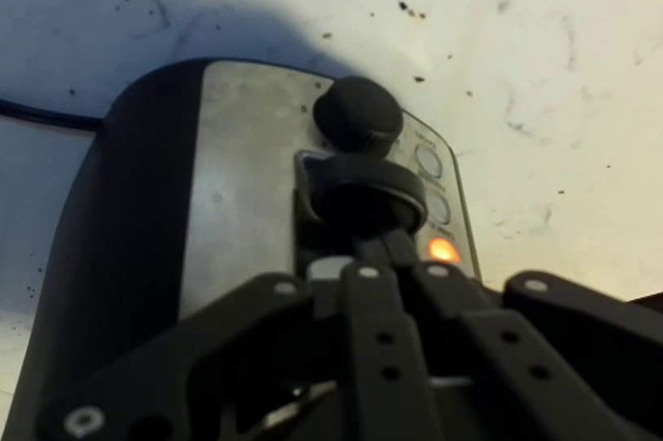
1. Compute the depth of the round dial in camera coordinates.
18.6cm
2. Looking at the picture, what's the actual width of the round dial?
2.7cm
